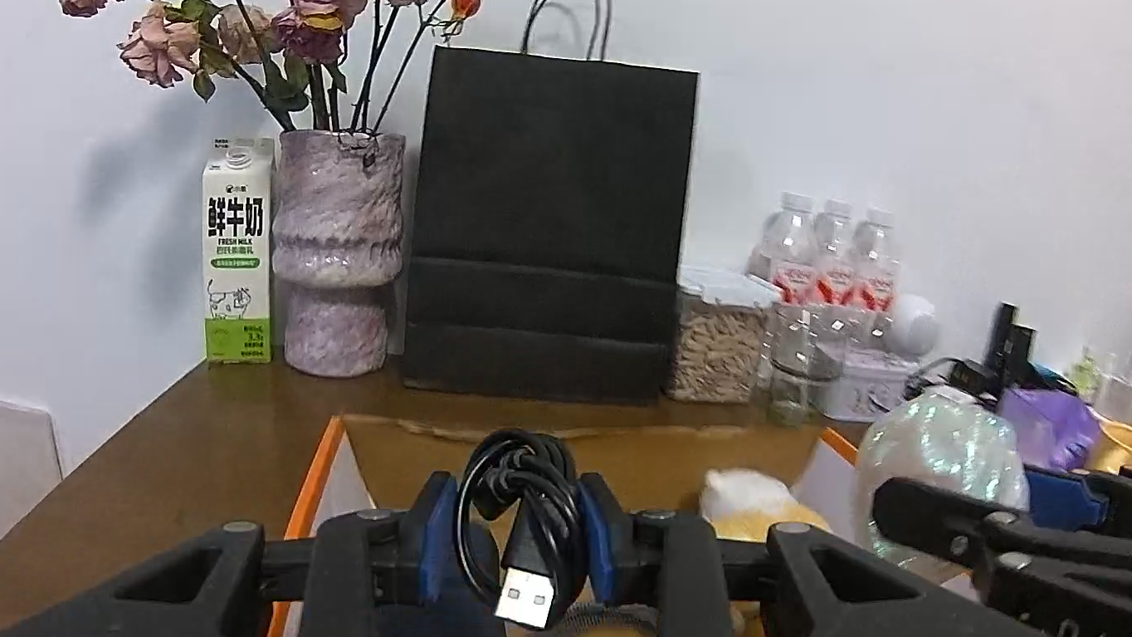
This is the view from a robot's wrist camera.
I'd like to know the width of the black paper bag @ (553, 227). 25.6 cm
How far from the camera would you say the open cardboard box is? 29.1 cm
The brown wooden table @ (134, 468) and the milk carton: which of them is farther from the lens? The milk carton
Report the depth value at the yellow plush toy. 32.2 cm
